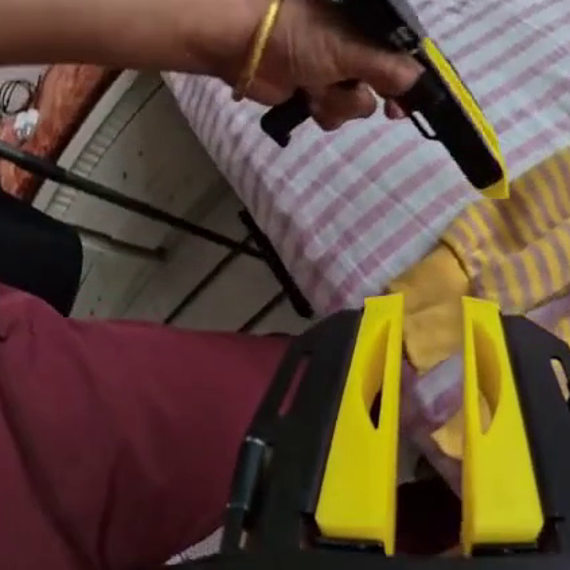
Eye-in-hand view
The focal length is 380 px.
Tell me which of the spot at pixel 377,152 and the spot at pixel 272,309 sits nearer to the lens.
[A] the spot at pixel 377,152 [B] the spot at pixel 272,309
A

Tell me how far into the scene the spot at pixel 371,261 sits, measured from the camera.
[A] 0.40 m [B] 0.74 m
A

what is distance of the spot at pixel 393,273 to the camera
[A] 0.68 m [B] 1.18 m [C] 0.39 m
C

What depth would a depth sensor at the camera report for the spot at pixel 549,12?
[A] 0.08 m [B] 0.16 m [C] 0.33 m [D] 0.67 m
C

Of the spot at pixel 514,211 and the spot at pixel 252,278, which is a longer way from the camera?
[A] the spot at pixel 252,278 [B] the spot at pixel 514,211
A

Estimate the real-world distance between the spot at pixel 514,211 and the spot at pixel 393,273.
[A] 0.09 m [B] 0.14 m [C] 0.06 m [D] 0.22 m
B

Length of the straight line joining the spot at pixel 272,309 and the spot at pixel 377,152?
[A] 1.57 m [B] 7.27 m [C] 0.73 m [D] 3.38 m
C

